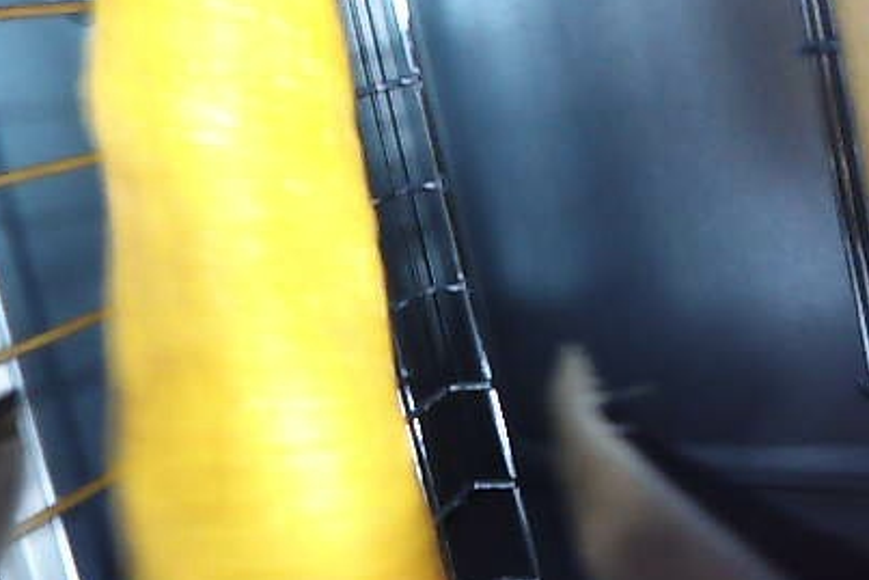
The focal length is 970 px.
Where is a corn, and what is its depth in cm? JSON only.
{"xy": [253, 363], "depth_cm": 12.4}
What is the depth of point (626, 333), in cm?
29.5
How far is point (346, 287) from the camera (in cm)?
13.0
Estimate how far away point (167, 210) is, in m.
0.128
